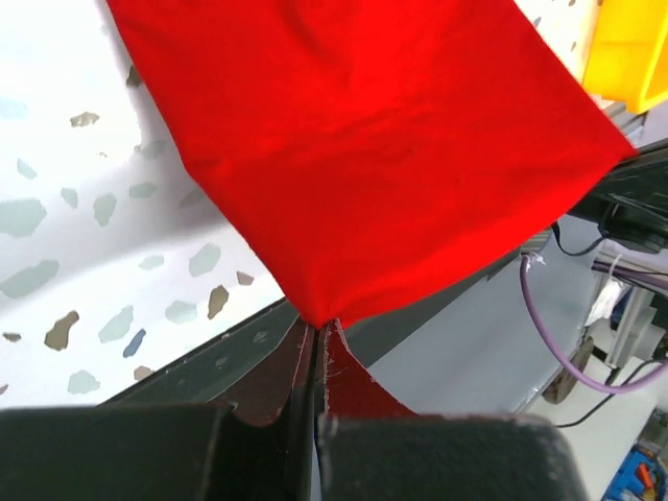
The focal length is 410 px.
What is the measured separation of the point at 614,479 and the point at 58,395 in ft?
9.188

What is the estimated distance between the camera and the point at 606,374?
6.892ft

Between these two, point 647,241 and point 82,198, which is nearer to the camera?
point 82,198

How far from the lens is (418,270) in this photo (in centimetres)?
16.0

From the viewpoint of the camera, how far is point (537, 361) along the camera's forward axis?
2.350 ft

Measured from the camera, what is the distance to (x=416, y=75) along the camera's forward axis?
21.6cm

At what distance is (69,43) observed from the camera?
142 millimetres

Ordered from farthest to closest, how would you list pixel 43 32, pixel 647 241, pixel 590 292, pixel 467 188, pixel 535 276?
pixel 590 292, pixel 535 276, pixel 647 241, pixel 467 188, pixel 43 32

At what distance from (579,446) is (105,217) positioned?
2778 mm

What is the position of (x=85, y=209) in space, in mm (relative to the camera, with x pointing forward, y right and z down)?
(166, -105, -18)

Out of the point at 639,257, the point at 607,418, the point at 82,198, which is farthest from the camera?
the point at 607,418

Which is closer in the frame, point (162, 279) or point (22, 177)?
point (22, 177)

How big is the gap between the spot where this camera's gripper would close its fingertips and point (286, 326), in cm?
12.2

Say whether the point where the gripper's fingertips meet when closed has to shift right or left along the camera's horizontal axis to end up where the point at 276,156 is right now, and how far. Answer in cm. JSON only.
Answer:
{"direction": "left", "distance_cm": 2.0}

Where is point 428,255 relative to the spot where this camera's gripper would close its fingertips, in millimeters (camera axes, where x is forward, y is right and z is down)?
(15, 43, -24)

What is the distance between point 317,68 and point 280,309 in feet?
0.467

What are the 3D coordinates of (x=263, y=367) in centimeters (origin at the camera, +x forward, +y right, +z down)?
(9.3, -1.8, 2.6)

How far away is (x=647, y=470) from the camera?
2182mm

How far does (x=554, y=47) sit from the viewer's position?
0.365 metres

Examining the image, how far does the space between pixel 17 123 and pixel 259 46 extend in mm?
96

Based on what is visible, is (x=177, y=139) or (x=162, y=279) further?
(x=162, y=279)

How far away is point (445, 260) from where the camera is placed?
0.548 feet

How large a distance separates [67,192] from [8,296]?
0.047 metres

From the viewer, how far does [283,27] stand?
179 mm

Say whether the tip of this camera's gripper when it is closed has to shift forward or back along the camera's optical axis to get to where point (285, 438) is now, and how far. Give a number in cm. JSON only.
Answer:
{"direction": "back", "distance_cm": 9.4}

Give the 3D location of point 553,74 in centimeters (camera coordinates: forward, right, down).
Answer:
(22.3, 11.8, -9.9)

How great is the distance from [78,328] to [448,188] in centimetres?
18.0
